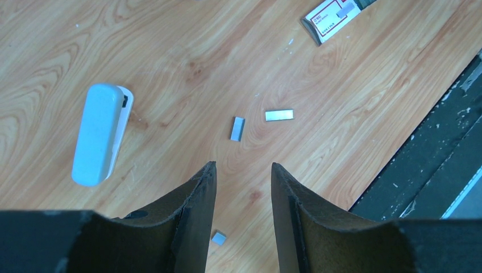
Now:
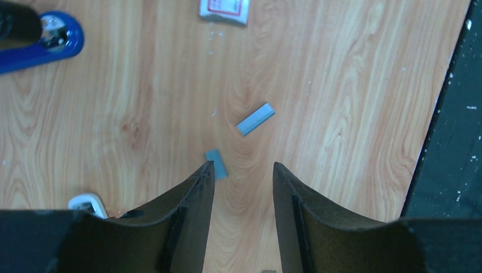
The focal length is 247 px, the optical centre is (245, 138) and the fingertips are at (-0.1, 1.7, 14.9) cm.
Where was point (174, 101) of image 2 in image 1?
[237, 71]
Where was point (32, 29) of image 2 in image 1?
out of view
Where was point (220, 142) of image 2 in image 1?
[248, 116]
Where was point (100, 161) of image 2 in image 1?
[155, 74]
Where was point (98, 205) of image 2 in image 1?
[131, 103]
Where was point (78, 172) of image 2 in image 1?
[131, 71]
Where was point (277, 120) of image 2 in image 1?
[291, 125]
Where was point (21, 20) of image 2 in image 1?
out of view
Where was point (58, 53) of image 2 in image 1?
out of view
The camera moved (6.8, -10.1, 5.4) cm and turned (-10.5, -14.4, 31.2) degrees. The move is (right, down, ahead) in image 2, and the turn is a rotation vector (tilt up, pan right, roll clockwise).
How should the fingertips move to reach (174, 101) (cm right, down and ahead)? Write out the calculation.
In image 1: (237, 71)
Lens distortion: small
Corrected for the turn = (237, 71) rotated by (10.5, 14.4, -31.2) degrees = (249, 19)
Disparity in y = 19 − 101 = -82 px
Pixels from centre = 19 − 138 = -119 px
Depth = (focal length × move down − pixels from centre × move ahead) ÷ disparity = (247 × (-10.1) − (-119) × 5.4) ÷ (-82) = (-2494.7 − (-642.6)) ÷ (-82) = -1852.1 ÷ (-82) = 22.6 cm
Right of the camera = (x − centre x) × depth ÷ focal length = (174 − 245) × 22.6 ÷ 247 = -6.5 cm
Down from the camera = (y − centre y) × depth ÷ focal length = (101 − 138) × 22.6 ÷ 247 = -3.4 cm
Offset = (right, down, depth) − fingertips = (-6.5, -3.4, 22.6) − (-0.1, 1.7, 14.9) = (-6.4, -5.1, 7.7) cm
Between the fingers? no
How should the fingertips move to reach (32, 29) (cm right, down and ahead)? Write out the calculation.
In image 1: out of view, so can't triangulate
Depth ≈ 16.9 cm
Right of the camera ≈ -14.8 cm
Down from the camera ≈ -7.6 cm
Offset = (right, down, depth) − fingertips = (-14.8, -7.6, 16.9) − (-0.1, 1.7, 14.9) = (-14.7, -9.3, 2.0) cm
Between the fingers? no
